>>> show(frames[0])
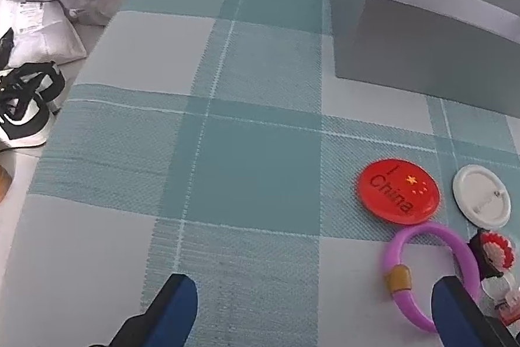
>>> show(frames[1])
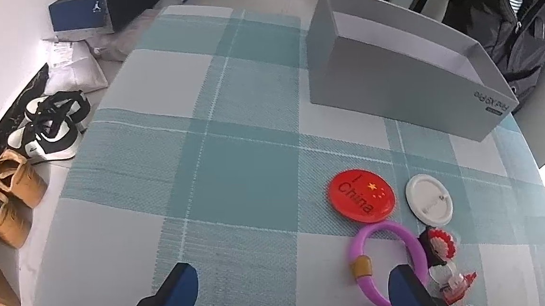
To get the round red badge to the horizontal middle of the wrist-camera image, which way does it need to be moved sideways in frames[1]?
Left.

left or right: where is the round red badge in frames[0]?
Right.

